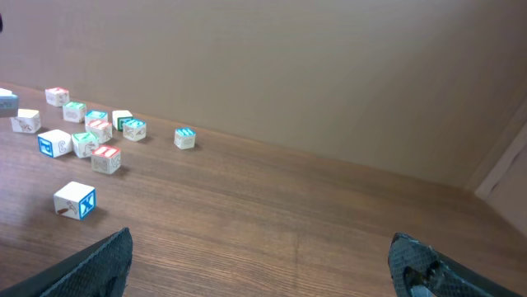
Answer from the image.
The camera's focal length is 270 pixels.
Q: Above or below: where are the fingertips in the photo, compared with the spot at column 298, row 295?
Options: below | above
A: above
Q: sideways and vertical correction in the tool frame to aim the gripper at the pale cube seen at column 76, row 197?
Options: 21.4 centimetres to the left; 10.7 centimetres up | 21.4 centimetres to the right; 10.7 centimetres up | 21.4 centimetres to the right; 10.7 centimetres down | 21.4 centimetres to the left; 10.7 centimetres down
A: 21.4 centimetres to the left; 10.7 centimetres down
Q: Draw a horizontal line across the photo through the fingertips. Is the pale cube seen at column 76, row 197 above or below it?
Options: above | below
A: above
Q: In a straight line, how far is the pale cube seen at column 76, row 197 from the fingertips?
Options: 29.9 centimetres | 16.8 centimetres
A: 29.9 centimetres
